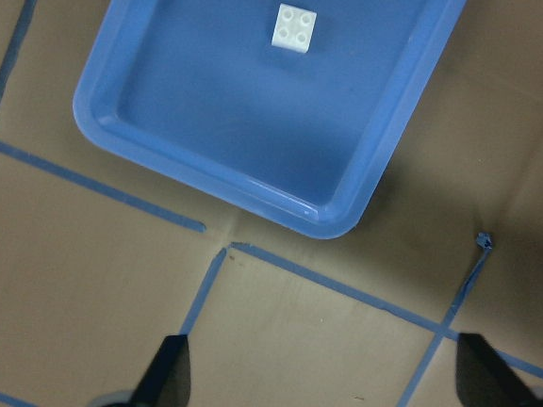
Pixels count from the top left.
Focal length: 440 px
- the blue tray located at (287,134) offset from fingertips: left 0.016 metres / up 0.076 metres / forward 0.269 metres
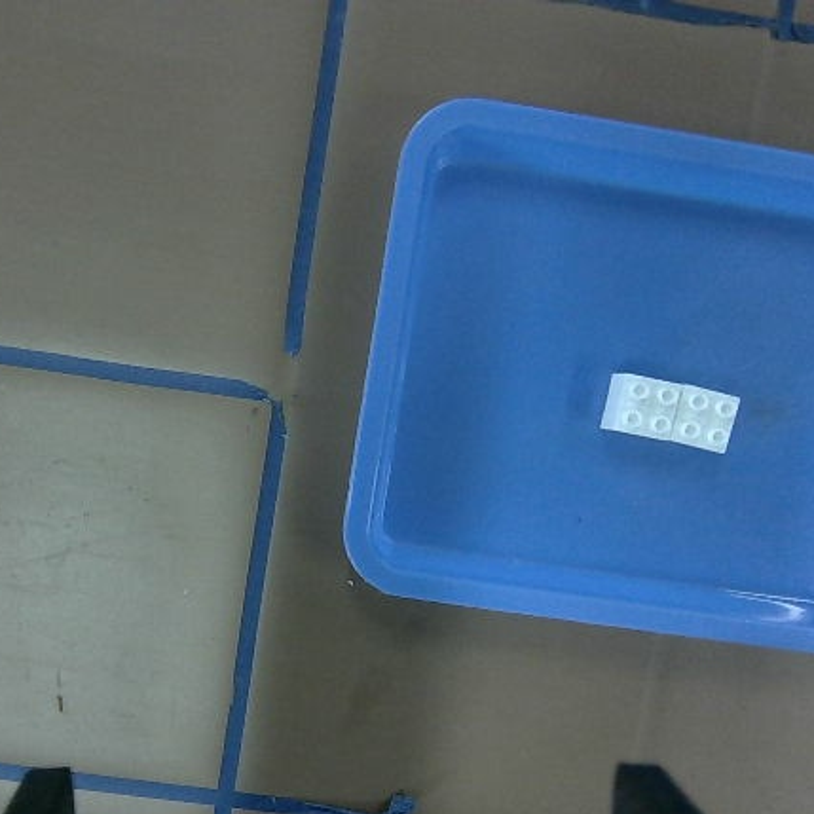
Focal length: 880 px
- the blue tray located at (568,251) offset from fingertips: right 0.150 metres / up 0.138 metres / forward 0.352 metres
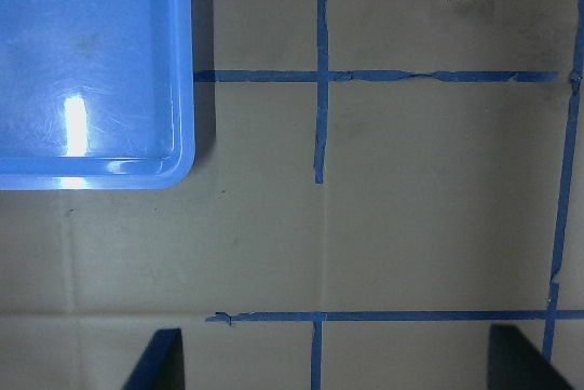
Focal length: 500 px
- the blue tray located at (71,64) offset from fingertips: left 0.219 metres / up 0.115 metres / forward 0.311 metres
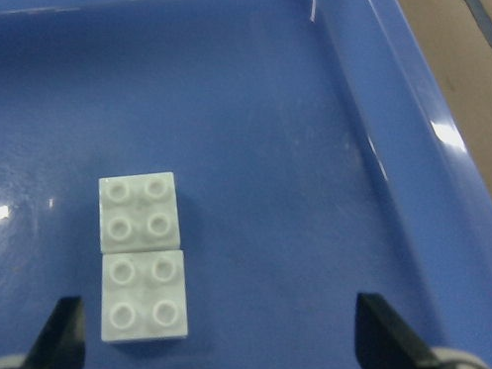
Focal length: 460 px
- the blue tray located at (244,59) offset from fingertips: right 0.021 metres / up 0.095 metres / forward 0.101 metres
